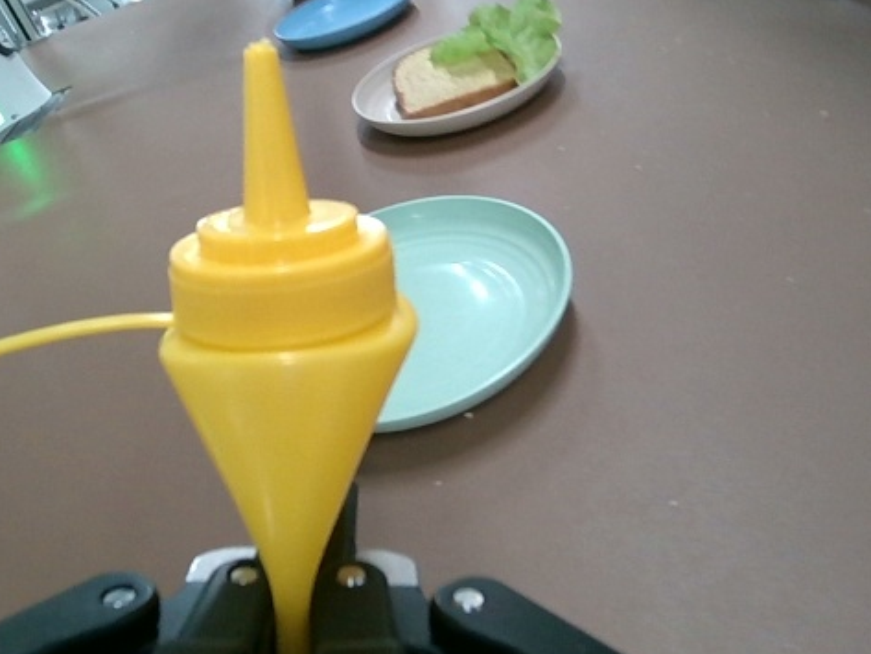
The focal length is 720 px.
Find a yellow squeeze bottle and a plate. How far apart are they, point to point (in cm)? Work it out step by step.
Yellow squeeze bottle: pixel (282, 352), depth ≈ 11.0 cm
Plate: pixel (345, 13), depth ≈ 98.3 cm
Difference in the image plane ≈ 36.0 cm
Depth difference = 98.3 − 11.0 = 87.3 cm
Total distance = √(difference in the image plane² + depth difference²) = √(36.0² + 87.3²) = 94.4 cm
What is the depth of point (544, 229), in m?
0.425
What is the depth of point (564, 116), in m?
0.585
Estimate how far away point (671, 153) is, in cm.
49.6
